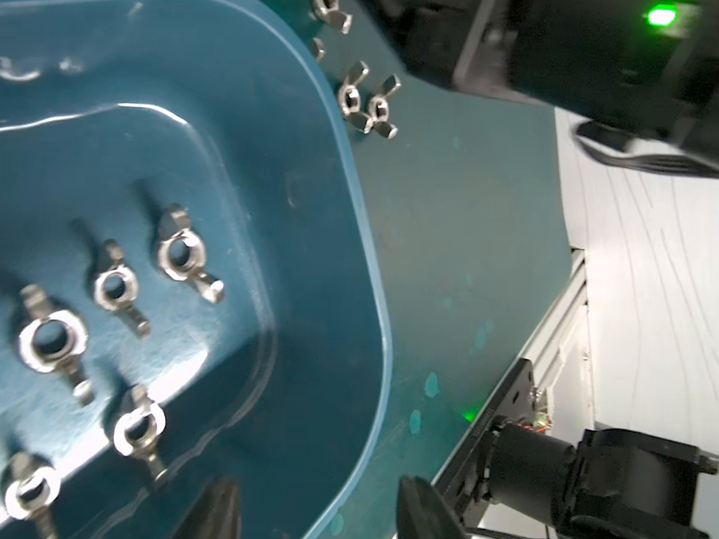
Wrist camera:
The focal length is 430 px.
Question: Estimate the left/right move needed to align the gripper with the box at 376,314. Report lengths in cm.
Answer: 2.1 centimetres right

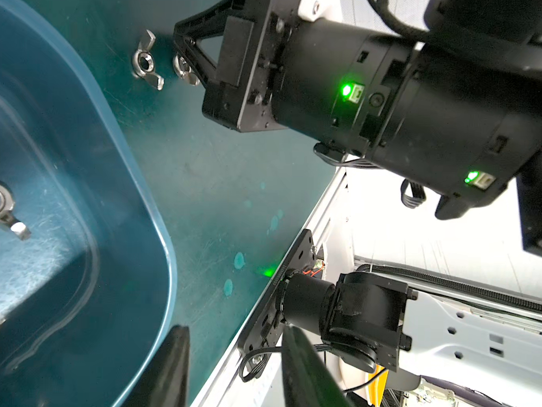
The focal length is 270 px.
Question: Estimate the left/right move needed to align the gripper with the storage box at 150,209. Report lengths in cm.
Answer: 4.1 centimetres left

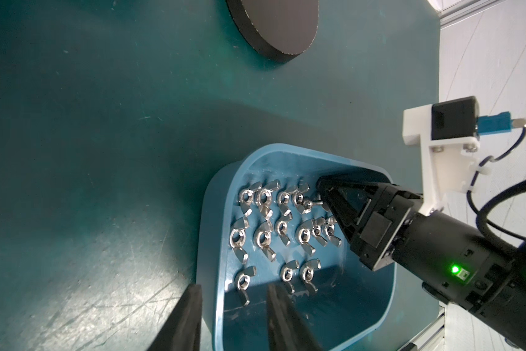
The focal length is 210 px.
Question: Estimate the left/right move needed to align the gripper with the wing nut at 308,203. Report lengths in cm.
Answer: 8.6 centimetres right

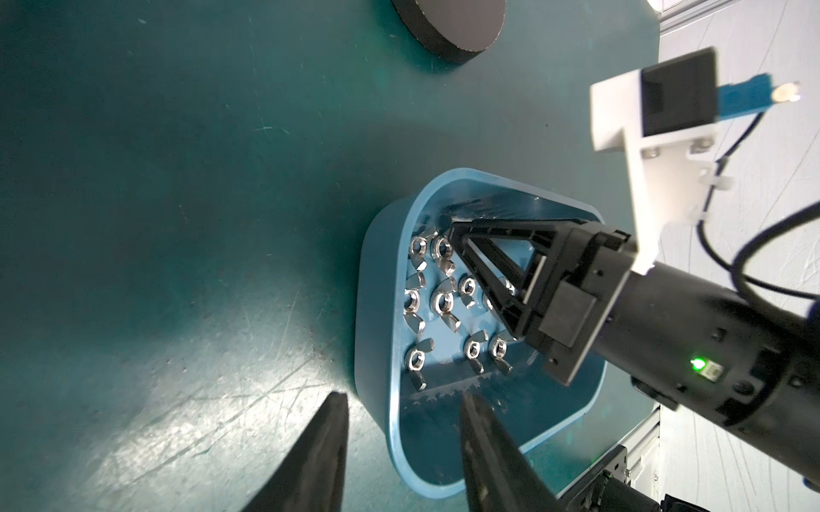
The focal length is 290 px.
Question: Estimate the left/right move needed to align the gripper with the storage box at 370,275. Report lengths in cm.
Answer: 2.1 centimetres left

